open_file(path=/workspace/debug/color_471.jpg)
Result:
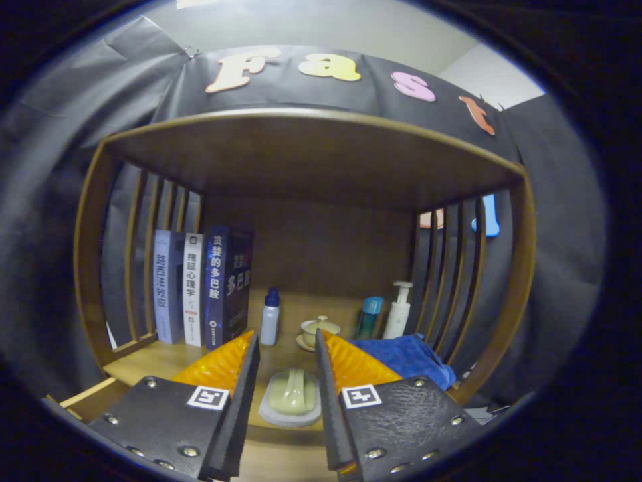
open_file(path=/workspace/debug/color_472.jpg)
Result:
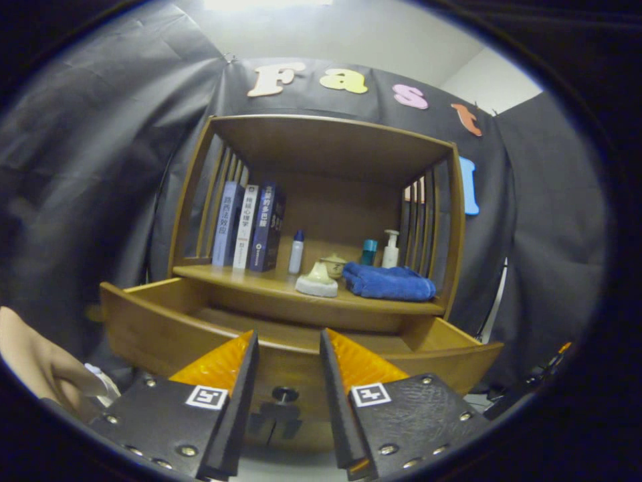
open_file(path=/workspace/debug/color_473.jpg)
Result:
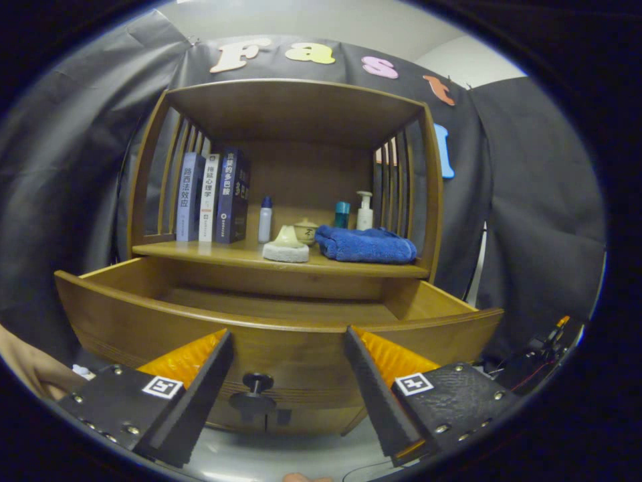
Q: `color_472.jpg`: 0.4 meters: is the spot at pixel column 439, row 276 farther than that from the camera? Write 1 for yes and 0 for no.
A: 1
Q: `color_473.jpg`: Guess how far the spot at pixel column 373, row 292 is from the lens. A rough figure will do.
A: 0.50 meters
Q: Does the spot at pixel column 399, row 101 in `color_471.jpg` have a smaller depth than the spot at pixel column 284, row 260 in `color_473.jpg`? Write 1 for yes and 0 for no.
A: 0
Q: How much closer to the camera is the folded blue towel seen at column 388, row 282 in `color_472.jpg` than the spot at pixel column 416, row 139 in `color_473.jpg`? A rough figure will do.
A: 0.36 meters
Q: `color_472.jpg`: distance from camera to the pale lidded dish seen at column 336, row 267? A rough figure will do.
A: 0.59 meters
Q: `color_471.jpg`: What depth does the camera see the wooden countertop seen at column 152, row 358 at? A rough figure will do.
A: 0.23 meters
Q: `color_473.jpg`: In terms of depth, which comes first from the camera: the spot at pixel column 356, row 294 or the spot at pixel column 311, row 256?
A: the spot at pixel column 311, row 256
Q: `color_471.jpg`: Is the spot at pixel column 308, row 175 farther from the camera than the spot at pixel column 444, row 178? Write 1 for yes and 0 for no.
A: 1
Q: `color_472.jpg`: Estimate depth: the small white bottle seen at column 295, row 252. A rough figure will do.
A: 0.61 meters
